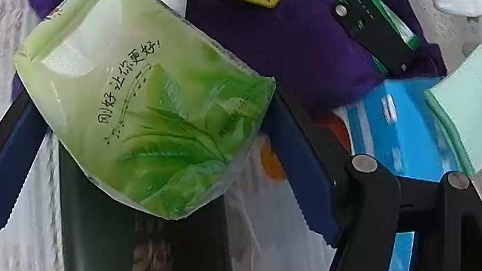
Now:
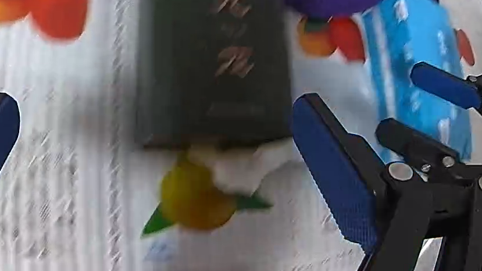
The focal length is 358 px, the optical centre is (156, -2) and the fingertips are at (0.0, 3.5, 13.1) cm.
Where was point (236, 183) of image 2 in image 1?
out of view
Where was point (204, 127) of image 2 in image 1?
out of view
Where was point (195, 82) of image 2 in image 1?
out of view
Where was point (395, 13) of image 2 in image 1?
[384, 111]
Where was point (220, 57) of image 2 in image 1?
[135, 256]
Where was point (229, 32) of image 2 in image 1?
[145, 230]
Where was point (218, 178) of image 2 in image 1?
out of view
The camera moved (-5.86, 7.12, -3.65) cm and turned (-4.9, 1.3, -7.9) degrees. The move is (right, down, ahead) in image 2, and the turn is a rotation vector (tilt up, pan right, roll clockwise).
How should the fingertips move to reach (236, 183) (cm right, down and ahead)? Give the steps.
Same point in image 1: out of view, so can't triangulate
Depth ≈ 18.7 cm
Right of the camera ≈ 4.7 cm
Down from the camera ≈ 10.9 cm
From the fingertips = (right, down, depth) - fingertips = (4.7, 10.9, 18.7) - (0.0, 3.5, 13.1) = (4.7, 7.4, 5.6) cm
Between the fingers? no
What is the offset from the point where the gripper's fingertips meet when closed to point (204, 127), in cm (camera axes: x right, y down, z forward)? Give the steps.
Same point in image 1: out of view, so can't triangulate
Depth ≈ 15.5 cm
Right of the camera ≈ 2.2 cm
Down from the camera ≈ 5.9 cm
From the fingertips = (right, down, depth) - fingertips = (2.2, 5.9, 15.5) - (0.0, 3.5, 13.1) = (2.2, 2.4, 2.4) cm
Between the fingers? no
